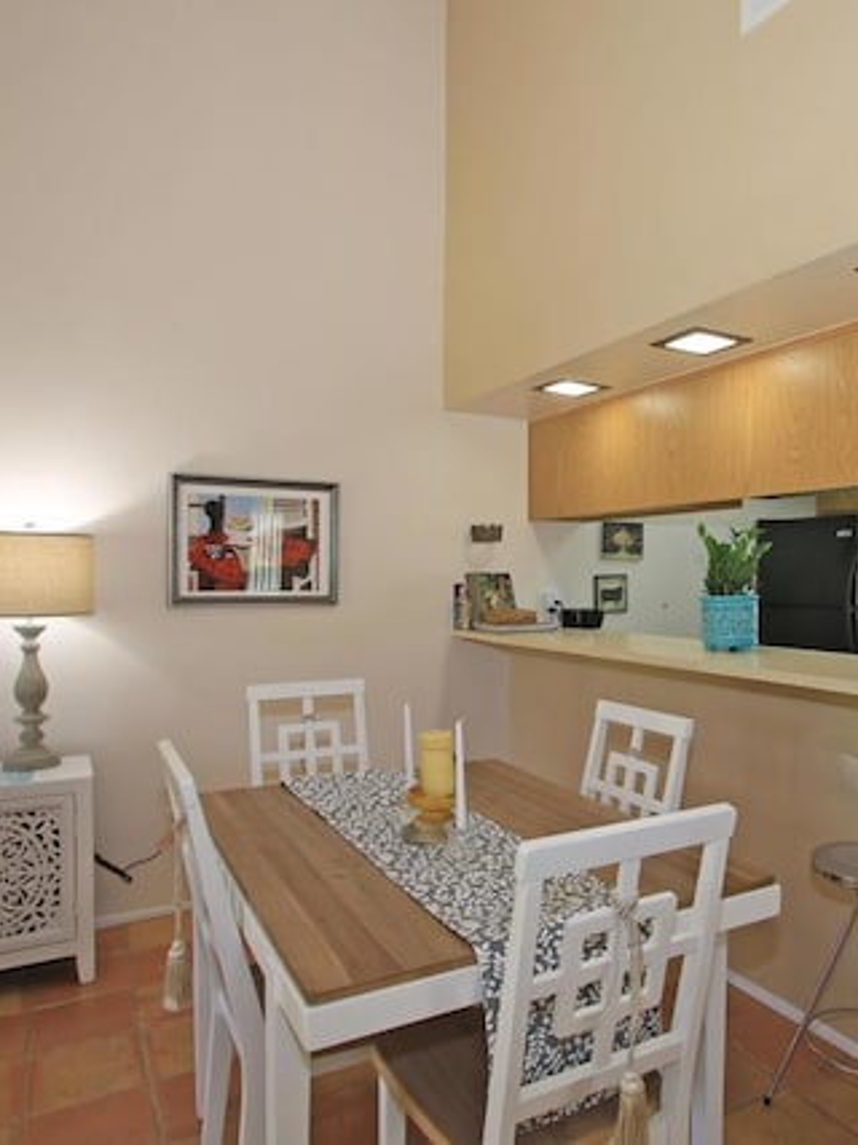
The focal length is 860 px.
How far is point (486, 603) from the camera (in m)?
3.939
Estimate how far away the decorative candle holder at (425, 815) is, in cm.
197.4
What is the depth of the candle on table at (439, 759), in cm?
197.0
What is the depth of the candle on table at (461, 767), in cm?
203.9
